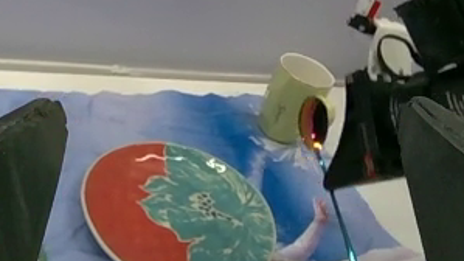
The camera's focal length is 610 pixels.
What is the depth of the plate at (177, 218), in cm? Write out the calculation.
True span ~ 20.9 cm
Edges: (84, 181), (270, 255)
Span in pixels = sqrt((270 - 84)**2 + (255 - 181)**2) = 200 px
Distance = focal length * true span / span in pixels = 610 * 20.9 / 200 = 63.7 cm
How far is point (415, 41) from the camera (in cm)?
48.7
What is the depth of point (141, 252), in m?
0.586
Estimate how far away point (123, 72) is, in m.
0.880
